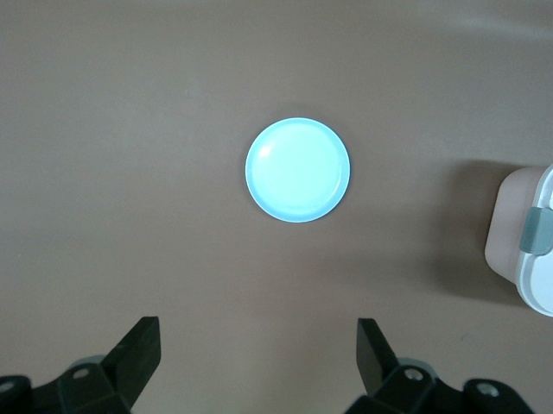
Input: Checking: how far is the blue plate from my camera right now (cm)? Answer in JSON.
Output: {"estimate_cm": 60.8}
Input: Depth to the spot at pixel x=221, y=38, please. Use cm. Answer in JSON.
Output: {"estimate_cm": 59.3}
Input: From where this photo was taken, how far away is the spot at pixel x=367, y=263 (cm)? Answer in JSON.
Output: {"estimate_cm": 63.2}
